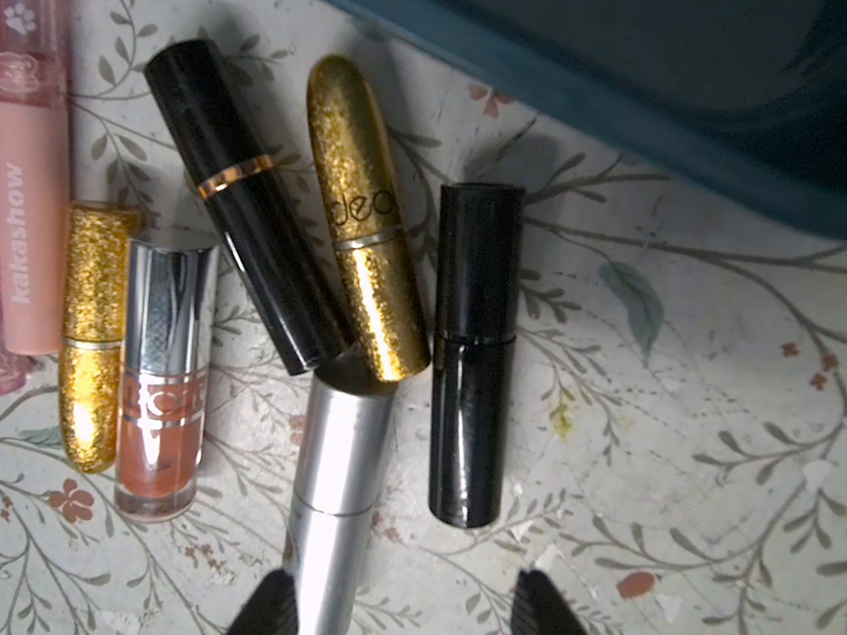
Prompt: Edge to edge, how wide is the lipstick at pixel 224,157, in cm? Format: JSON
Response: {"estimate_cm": 1.8}

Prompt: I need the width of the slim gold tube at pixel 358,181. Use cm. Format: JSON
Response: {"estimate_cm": 1.7}

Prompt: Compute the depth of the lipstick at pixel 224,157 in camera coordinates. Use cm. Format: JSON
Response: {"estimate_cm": 12.7}

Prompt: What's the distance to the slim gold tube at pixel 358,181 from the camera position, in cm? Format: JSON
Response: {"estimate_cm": 12.4}

